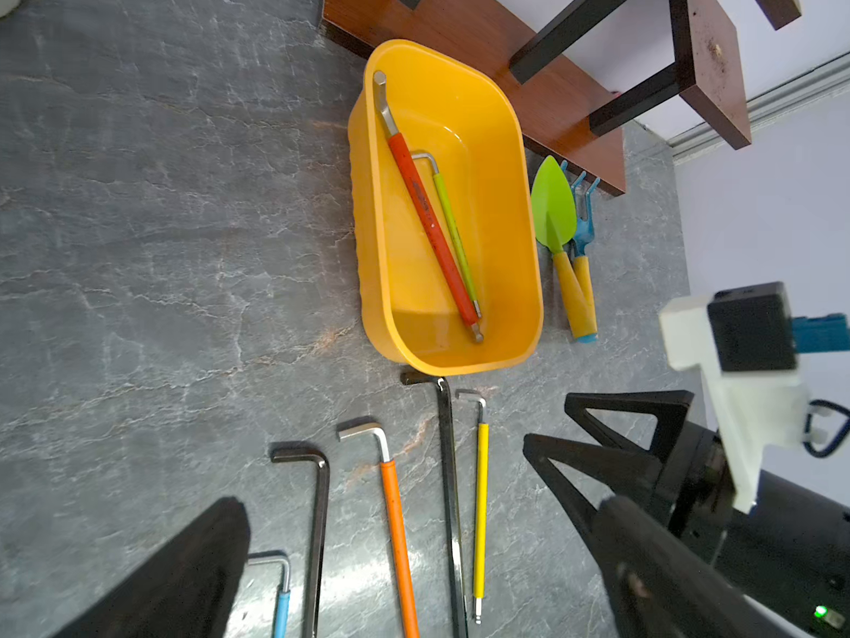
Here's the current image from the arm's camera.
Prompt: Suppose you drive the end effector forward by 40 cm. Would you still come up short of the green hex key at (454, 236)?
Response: nope

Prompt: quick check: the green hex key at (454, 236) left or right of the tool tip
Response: The green hex key at (454, 236)? right.

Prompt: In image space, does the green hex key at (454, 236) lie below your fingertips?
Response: Nope.

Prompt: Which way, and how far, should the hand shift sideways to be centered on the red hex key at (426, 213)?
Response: Best guess: 1.1 cm to the right.

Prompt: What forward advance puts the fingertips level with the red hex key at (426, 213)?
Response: Estimated 27.3 cm.

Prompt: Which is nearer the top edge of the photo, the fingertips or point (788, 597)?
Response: The fingertips are closer to the top edge than point (788, 597).

